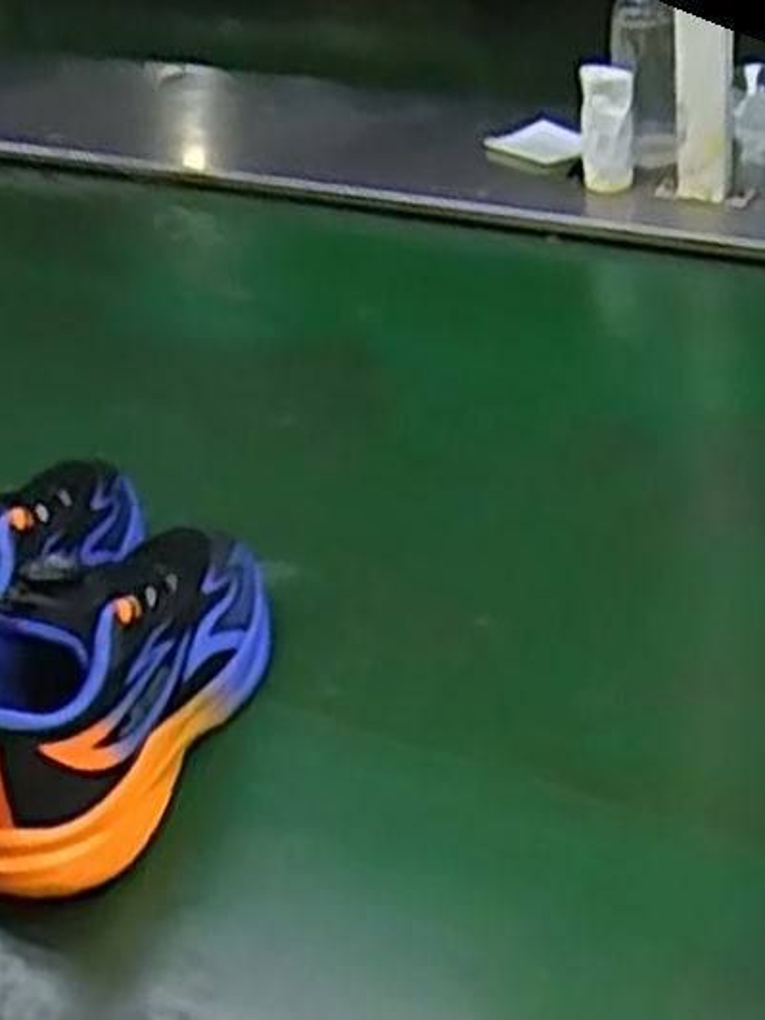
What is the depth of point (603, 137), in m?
1.165
